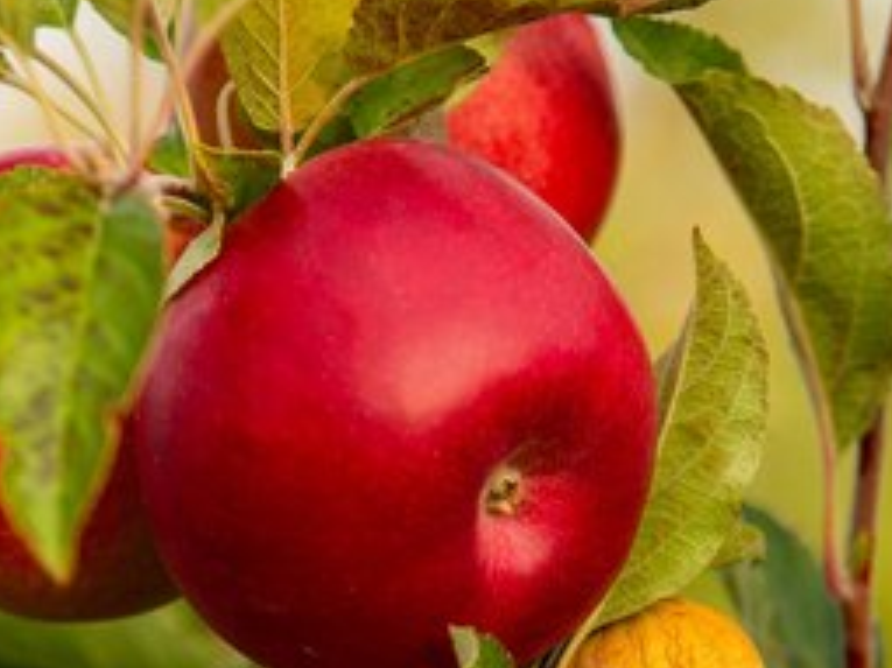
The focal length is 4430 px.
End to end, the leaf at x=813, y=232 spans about 6 cm.
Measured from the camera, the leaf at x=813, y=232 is 63 cm away.
